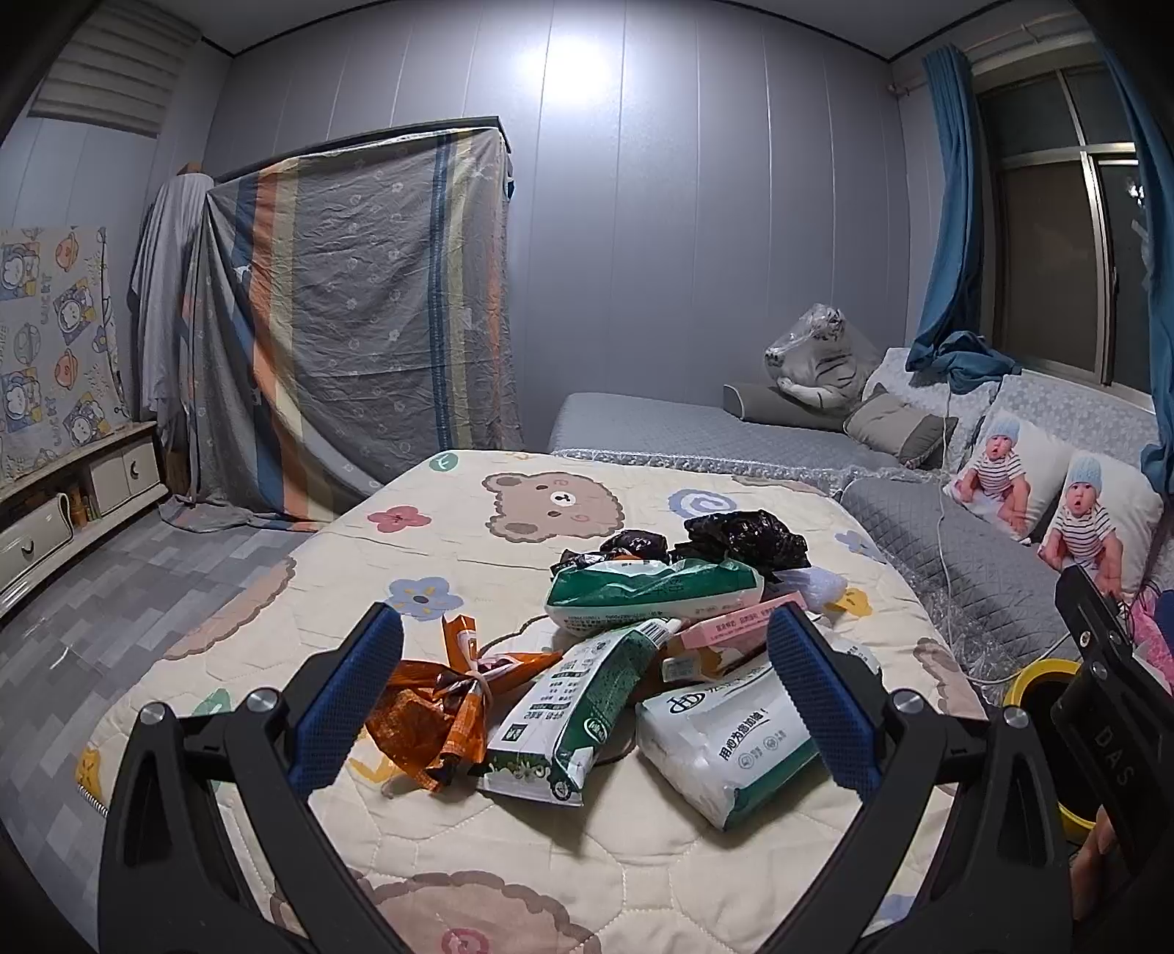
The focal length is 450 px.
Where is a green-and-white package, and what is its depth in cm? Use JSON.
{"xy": [596, 597], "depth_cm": 31.8}
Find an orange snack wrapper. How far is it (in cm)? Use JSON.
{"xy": [430, 720], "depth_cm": 22.2}
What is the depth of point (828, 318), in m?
1.798
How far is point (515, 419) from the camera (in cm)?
189.1
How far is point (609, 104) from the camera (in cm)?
171.6
